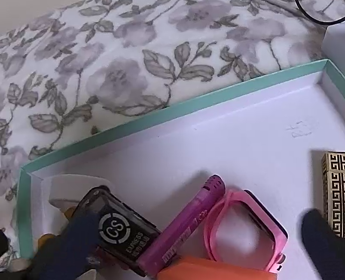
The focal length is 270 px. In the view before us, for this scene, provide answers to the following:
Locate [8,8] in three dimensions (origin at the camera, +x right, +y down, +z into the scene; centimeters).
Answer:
(-31.9, -24.6, 38.5)

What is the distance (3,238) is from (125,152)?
0.124 m

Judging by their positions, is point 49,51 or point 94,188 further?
point 49,51

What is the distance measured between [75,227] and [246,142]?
0.151 meters

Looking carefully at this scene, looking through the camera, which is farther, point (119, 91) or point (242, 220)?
point (119, 91)

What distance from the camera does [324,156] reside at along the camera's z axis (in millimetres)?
173

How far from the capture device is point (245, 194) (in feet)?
0.550

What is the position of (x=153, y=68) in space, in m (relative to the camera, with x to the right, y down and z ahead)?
(-0.021, -0.074, 0.268)

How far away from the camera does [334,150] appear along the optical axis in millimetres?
183

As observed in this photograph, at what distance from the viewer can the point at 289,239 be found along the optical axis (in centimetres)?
16.3

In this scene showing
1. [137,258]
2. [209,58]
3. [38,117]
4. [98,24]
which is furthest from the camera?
[98,24]

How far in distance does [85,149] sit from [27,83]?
7.15 inches

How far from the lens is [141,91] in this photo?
0.258m

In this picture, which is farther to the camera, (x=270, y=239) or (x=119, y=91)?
(x=119, y=91)

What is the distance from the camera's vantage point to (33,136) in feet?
0.885

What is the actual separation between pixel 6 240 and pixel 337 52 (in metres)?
0.315

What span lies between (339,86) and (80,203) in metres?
0.217

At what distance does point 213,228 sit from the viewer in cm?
16.7

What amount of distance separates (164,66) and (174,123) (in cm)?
8.1

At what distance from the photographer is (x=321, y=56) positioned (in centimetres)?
22.6

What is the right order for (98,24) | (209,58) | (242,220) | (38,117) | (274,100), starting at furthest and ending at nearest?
(98,24), (38,117), (209,58), (274,100), (242,220)

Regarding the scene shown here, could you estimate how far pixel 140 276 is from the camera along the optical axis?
6.88 inches

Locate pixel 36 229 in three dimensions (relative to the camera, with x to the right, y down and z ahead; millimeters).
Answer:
(-123, 80, 205)
